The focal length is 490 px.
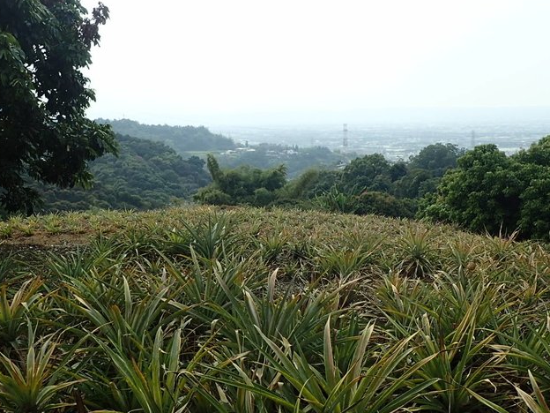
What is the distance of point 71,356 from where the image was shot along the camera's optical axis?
2.24 meters

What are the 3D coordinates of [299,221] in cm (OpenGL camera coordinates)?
(43, -28, -844)

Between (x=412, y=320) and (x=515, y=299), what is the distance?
1.10 meters

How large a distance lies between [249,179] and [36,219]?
19.9m

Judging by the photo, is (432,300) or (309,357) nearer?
(309,357)

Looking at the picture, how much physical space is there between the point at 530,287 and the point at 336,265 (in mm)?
1582

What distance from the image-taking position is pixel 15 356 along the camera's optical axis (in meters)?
2.60

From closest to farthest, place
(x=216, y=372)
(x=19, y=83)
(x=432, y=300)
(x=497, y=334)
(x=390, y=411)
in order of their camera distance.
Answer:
(x=390, y=411), (x=216, y=372), (x=497, y=334), (x=432, y=300), (x=19, y=83)

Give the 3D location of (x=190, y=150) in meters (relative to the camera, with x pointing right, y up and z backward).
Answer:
(-12.80, 8.41, -76.98)

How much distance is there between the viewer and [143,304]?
275 cm

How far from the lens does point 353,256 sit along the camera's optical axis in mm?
4383

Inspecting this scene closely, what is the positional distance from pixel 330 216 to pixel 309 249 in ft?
16.6

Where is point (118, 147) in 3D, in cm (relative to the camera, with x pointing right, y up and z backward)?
(-226, 83, -733)

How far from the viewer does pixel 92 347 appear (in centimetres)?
247

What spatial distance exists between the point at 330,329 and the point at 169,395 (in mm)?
857

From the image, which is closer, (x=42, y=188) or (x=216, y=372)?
(x=216, y=372)

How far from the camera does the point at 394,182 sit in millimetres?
33475

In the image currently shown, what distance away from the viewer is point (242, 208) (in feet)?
38.9

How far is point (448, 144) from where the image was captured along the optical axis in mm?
44226

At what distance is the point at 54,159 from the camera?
687 cm

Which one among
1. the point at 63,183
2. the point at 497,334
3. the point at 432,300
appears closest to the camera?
the point at 497,334

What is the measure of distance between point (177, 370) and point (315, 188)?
105 ft
